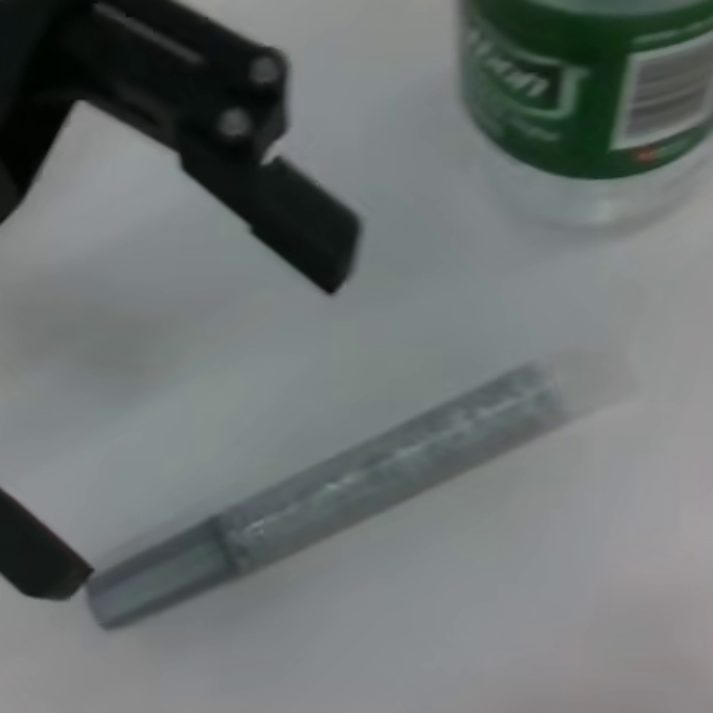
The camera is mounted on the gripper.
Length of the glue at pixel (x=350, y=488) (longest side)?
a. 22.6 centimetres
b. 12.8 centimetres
b

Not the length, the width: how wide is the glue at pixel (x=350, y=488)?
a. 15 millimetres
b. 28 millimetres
a

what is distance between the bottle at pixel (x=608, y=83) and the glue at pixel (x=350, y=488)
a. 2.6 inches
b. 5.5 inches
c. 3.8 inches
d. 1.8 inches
c

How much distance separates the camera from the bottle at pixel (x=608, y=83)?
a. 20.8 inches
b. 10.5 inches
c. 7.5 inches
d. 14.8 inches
c

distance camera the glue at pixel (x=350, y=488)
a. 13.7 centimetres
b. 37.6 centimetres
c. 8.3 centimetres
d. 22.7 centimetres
d

